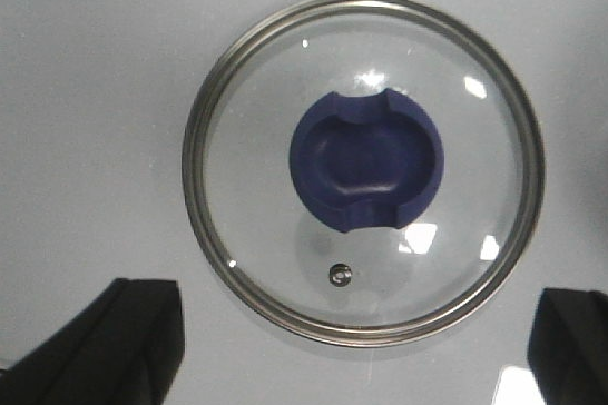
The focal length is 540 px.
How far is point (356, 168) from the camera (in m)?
0.222
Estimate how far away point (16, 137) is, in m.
0.270
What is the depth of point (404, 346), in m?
0.268
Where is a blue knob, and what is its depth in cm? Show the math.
Pixel: (365, 152)
Edge pixels: (289, 165), (442, 156)
Size in the image = sqrt((442 - 289)^2 + (165 - 156)^2) = 153 px
Real size ≈ 6.0 cm
Distance = focal length * real size / size in the image = 540 * 6.0 / 153 = 21.2 cm
